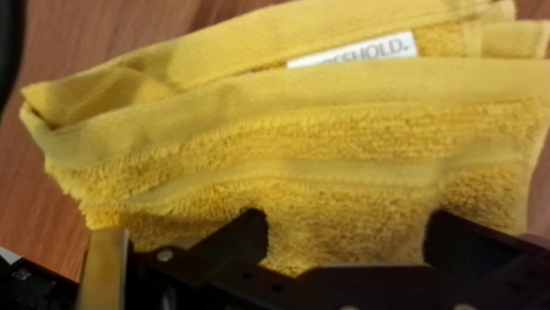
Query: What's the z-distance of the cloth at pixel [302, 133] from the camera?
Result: The cloth at pixel [302, 133] sits about 13.5 centimeters away.
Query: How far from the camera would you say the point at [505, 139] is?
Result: The depth is 12.9 centimeters.
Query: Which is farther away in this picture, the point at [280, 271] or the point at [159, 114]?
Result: Looks like the point at [159, 114].
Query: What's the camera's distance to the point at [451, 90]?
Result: That's 12.7 centimeters.
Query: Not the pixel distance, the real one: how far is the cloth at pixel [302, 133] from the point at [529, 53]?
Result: Around 9.4 centimeters.
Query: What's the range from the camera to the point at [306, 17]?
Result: 12.7 centimeters from the camera.
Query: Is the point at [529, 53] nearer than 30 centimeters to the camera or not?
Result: Yep
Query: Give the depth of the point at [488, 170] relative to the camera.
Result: Depth: 13.3 centimeters.
